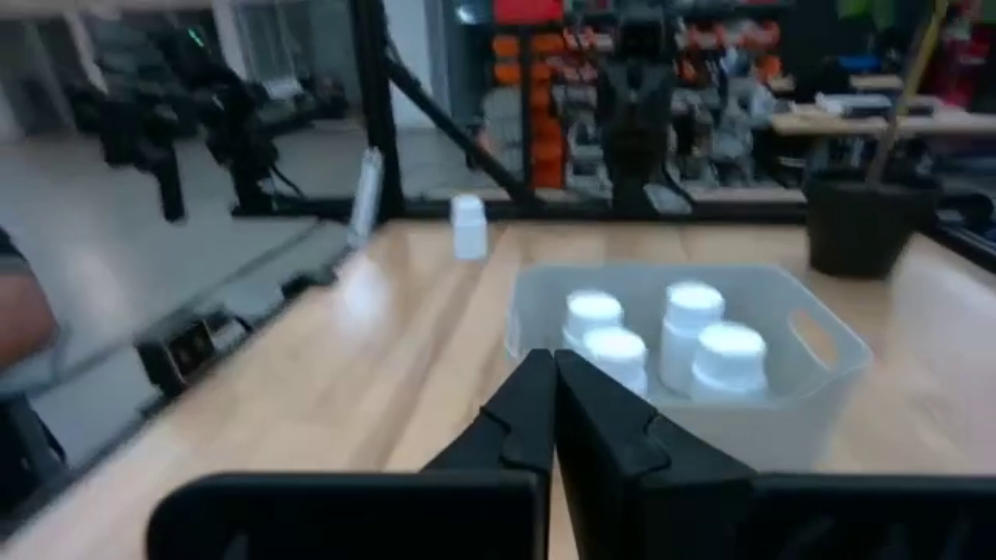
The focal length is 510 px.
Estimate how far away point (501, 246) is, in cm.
66.5
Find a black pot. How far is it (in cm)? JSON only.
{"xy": [866, 218], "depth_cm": 49.2}
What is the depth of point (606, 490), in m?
0.068
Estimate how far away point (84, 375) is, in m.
1.936
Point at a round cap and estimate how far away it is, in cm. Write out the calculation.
Pixel: (696, 305)
Endpoints: (668, 305), (724, 305)
Apparent size = 724 - 668 = 56 px
Actual size ≈ 3.6 cm
Distance = focal length · actual size / apparent size = 510 · 3.6 / 56 = 32.8 cm
